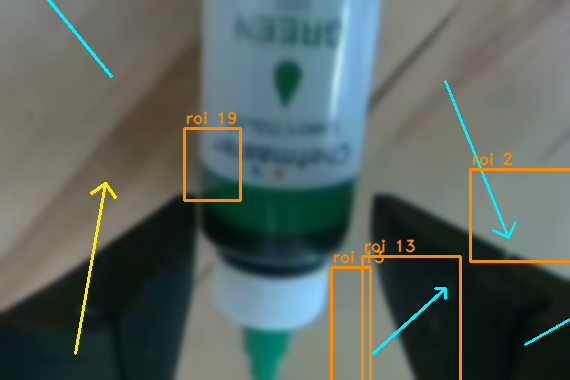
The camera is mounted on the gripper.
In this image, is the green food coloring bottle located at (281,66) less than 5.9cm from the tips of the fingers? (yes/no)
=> yes
